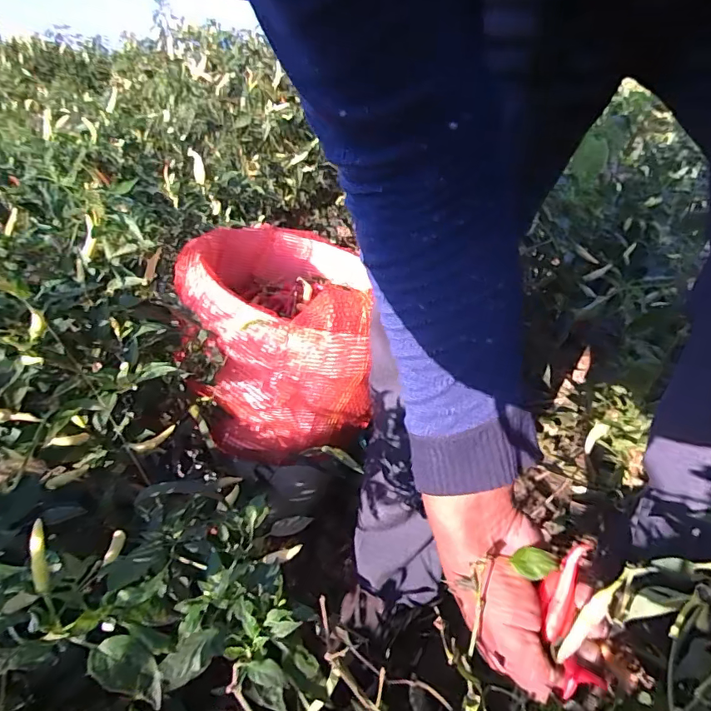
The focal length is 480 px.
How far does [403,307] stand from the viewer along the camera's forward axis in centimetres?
29.3

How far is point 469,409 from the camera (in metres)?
0.30

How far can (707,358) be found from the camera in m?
0.33

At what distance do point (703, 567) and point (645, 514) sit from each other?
0.22 metres

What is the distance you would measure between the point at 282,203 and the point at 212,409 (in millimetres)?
631

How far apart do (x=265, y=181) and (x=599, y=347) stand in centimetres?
71.7

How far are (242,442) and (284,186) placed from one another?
2.208 feet

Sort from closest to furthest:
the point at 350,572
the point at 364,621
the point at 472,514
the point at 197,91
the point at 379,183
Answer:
the point at 379,183 < the point at 472,514 < the point at 364,621 < the point at 350,572 < the point at 197,91

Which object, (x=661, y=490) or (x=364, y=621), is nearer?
(x=661, y=490)

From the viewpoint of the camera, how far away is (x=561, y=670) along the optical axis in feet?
1.01

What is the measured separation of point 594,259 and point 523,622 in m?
0.62

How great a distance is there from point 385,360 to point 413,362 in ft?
0.69

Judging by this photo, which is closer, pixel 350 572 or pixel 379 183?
pixel 379 183

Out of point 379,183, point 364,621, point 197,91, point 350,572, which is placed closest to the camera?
point 379,183

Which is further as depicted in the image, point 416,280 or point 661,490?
point 661,490

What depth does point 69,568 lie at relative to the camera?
11.37 inches

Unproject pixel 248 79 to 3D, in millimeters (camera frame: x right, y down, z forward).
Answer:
(-248, -643, 1105)

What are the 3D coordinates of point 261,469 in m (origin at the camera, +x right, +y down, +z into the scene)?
(-0.125, 0.152, 0.656)

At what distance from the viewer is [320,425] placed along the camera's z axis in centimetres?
63.3

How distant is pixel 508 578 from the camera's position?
0.31 meters

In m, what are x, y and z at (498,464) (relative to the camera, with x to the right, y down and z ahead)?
(0.092, 0.070, 0.310)

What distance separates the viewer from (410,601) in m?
0.62

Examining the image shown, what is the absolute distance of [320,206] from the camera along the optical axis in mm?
1149
